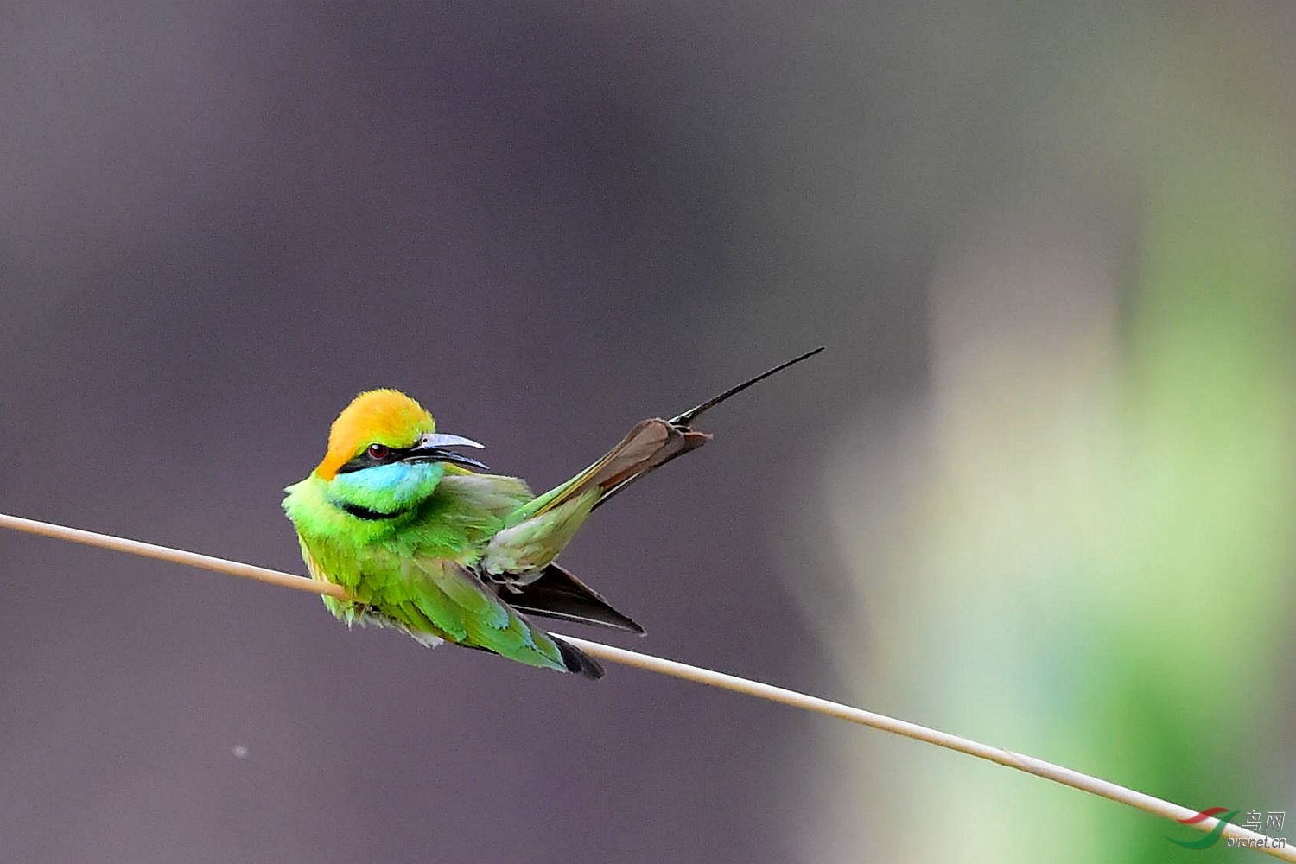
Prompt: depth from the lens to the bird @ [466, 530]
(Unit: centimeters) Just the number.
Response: 52

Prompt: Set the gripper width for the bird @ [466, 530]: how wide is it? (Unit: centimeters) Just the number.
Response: 6

